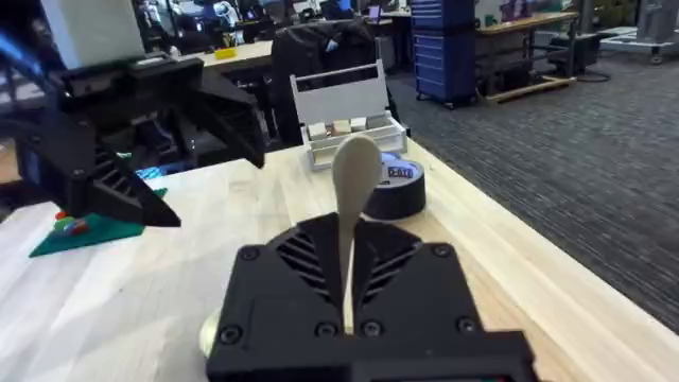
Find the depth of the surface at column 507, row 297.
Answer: Roughly 36.0 centimetres.
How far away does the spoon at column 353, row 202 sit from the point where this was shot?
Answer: Maybe 17.5 centimetres.
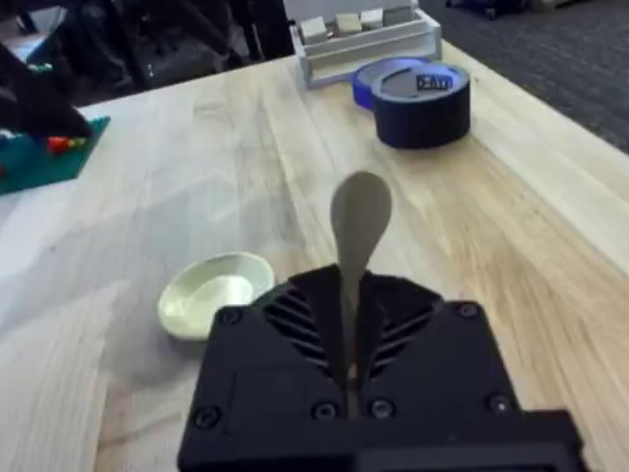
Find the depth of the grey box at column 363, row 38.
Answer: Roughly 61.0 centimetres.
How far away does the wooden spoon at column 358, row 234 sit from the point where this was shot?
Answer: Maybe 17.3 centimetres.
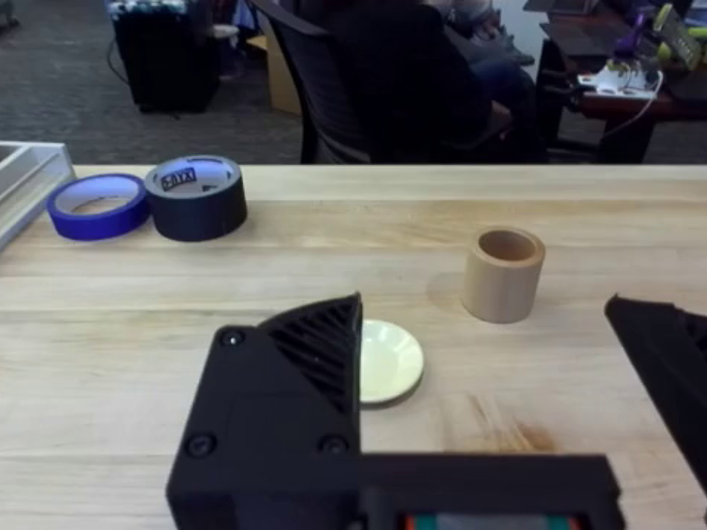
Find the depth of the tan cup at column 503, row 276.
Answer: Roughly 40.1 centimetres.
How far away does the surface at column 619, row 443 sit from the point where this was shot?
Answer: Maybe 33.6 centimetres.
